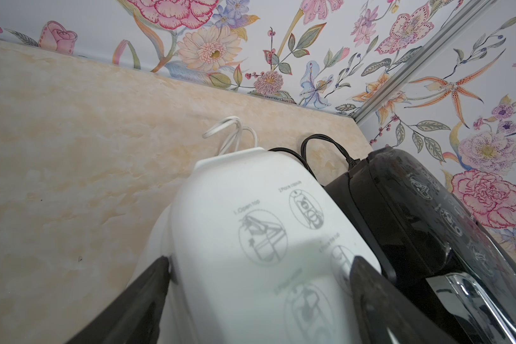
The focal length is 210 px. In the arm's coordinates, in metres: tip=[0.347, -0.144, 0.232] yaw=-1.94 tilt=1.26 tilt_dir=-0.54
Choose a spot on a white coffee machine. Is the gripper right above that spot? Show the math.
White coffee machine: pixel (256, 227)
Spot straight below the gripper: (261, 270)
Offset right in the image ≈ -0.010 m
Offset up in the image ≈ 0.011 m
Image right, in the arm's axes = (cos(yaw), sin(yaw)) = (cos(-1.94), sin(-1.94)) = (-0.361, -0.933)
Image up, in the arm's axes = (-sin(yaw), cos(yaw)) = (0.933, -0.361)
Move = offset right × image right + offset up × image up = -0.010 × (-0.361, -0.933) + 0.011 × (0.933, -0.361) = (0.014, 0.005) m
Goal = tip + move = (0.347, -0.144) + (0.014, 0.005) = (0.361, -0.139) m
Length of the move = √(0.014² + 0.005²) = 0.015 m
Lined up (within 0.02 m)? 0.015 < 0.02, so yes
